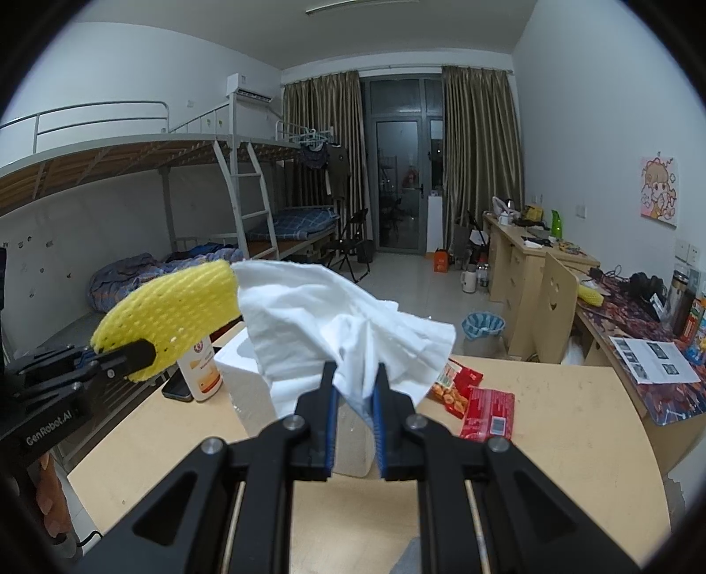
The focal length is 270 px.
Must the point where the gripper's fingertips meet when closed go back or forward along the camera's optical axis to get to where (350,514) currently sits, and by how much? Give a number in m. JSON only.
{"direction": "forward", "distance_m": 0.107}

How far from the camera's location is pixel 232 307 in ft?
0.518

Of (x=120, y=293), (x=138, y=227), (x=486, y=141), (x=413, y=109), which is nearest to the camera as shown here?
(x=120, y=293)

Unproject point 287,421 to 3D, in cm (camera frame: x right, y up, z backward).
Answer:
(-2.1, -3.8, -7.7)

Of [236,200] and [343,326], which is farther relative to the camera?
[236,200]

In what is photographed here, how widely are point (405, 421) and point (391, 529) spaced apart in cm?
25.5

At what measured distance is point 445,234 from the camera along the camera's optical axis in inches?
130.62

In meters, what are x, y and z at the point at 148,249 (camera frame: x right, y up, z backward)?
(-1.853, 0.463, -1.896)

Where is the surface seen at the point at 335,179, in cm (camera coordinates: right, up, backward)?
(-23.4, 153.2, -317.3)

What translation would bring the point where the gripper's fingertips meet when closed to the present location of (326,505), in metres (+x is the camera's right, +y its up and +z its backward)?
(-0.033, -0.201, -0.118)

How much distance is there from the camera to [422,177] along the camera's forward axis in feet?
10.882

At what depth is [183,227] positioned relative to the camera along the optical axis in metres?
2.248

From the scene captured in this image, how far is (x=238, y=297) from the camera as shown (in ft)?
0.455

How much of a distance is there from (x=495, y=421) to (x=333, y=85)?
414.5cm

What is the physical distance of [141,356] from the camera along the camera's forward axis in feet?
0.430

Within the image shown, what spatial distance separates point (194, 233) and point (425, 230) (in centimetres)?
288.3

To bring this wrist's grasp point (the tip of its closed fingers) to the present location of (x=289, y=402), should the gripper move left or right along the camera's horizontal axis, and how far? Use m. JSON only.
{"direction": "left", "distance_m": 0.033}

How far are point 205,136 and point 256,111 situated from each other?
7.115ft

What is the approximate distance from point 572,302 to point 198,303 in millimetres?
921

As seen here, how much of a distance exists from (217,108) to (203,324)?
2209 mm

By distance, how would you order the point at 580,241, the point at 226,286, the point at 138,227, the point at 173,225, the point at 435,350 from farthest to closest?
the point at 173,225
the point at 138,227
the point at 580,241
the point at 226,286
the point at 435,350

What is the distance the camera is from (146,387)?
1.263 m

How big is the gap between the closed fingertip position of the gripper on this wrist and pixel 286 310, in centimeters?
4.7

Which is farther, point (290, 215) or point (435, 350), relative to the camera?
point (290, 215)

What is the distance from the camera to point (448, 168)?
3.007 meters

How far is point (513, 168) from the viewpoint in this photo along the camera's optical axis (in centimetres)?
265.8

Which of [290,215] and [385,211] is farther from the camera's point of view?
[385,211]
